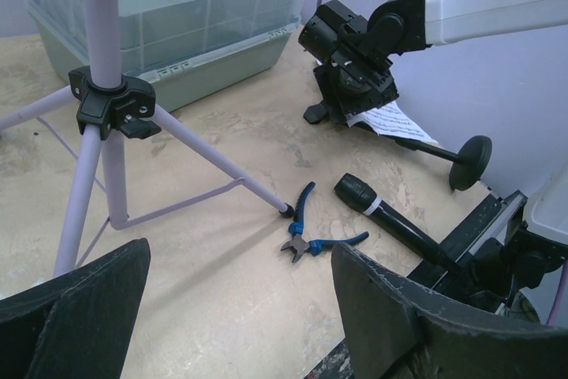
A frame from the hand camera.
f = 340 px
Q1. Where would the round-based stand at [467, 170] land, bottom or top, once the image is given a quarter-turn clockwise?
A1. bottom

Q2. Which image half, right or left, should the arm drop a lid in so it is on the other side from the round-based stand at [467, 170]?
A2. left

